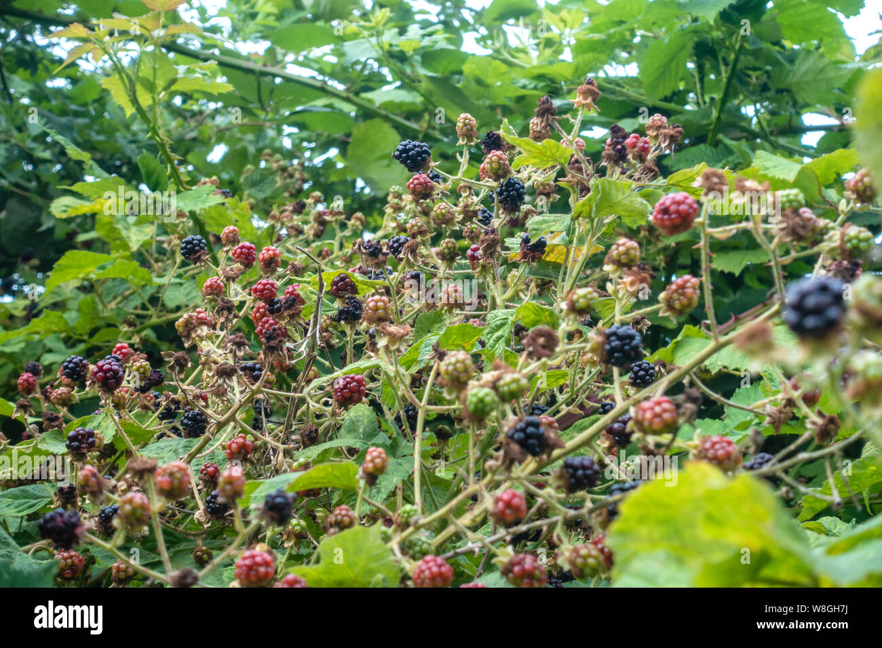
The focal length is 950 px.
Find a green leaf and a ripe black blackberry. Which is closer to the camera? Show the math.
Green leaf: pixel (353, 560), depth ≈ 40.5 cm
Ripe black blackberry: pixel (814, 306), depth ≈ 31.0 cm
Depths: 31.0 < 40.5
Answer: ripe black blackberry
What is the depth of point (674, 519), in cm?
32.1
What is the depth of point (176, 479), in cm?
40.4
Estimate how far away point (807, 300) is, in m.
0.312
